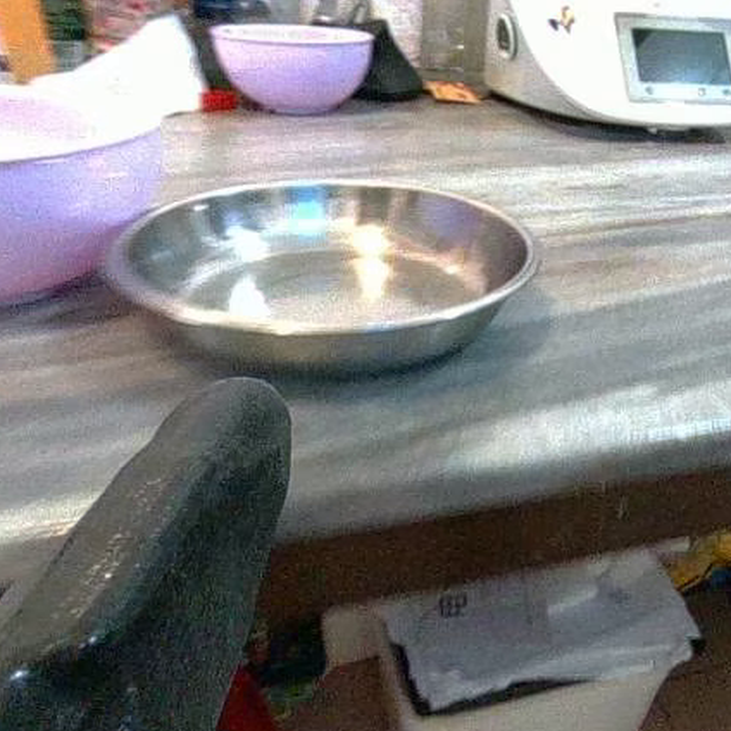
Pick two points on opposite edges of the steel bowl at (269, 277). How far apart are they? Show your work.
Physical size: about 14.3 cm
Edge pixels: (107, 277), (528, 277)
Size in pixels = 528 - 107 = 421 px
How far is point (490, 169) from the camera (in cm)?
49.5
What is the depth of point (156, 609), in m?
0.06
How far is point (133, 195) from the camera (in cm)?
26.3
